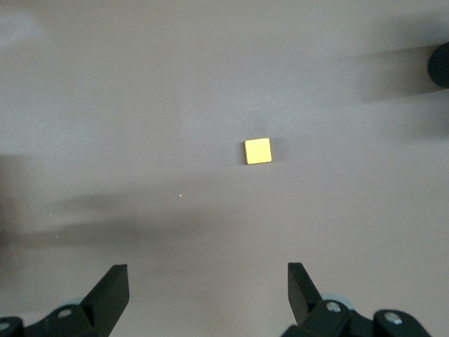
Going by the picture from the wrist, should the gripper shift up or shift down to point at the yellow block seen at (257,149)?
up
how much to nudge the hand left or right for the yellow block seen at (257,149)
(in mm)
right: 81
How far to go forward till I'm level with the yellow block seen at (257,149) (mm)?
416
